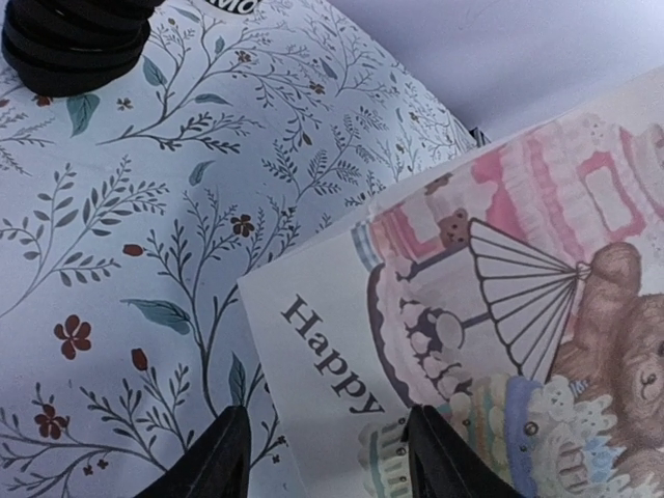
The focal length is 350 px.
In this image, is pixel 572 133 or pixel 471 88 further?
pixel 471 88

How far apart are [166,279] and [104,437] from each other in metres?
0.075

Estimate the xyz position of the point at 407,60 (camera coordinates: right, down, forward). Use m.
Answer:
(0.134, -0.315, 0.543)

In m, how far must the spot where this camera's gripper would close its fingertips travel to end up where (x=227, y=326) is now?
0.080

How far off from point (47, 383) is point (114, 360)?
30 mm

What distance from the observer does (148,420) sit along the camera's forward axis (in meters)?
0.116

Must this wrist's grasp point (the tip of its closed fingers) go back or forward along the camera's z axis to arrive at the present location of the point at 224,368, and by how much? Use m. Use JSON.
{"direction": "forward", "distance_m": 0.053}

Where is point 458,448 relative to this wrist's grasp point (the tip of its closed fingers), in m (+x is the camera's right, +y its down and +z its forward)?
(0.029, -0.006, -0.027)

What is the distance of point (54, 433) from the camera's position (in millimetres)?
90

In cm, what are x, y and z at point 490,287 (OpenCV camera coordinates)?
(4.7, 1.3, 9.5)

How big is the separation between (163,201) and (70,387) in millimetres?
99

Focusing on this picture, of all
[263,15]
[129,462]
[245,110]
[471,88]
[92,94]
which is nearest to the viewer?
[129,462]

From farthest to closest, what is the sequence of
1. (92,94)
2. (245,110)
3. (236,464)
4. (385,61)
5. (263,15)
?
(385,61), (263,15), (245,110), (92,94), (236,464)

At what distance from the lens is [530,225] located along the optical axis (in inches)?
3.63

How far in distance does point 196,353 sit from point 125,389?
0.036 m

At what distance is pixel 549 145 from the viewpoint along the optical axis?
0.304 feet

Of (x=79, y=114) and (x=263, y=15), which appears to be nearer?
(x=79, y=114)

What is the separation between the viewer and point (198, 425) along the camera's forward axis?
0.127 m

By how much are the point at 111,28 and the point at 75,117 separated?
0.174ft

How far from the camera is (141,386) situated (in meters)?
0.121

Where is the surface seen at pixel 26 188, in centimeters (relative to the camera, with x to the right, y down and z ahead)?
(-13.8, -2.5, 11.9)

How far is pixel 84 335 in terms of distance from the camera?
0.115 metres

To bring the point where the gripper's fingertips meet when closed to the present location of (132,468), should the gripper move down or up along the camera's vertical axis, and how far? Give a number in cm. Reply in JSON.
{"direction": "down", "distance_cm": 3.4}

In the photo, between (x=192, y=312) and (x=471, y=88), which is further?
(x=471, y=88)

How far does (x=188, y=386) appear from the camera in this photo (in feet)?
0.435

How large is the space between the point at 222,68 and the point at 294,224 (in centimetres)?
13.7

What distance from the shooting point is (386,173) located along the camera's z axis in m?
0.306
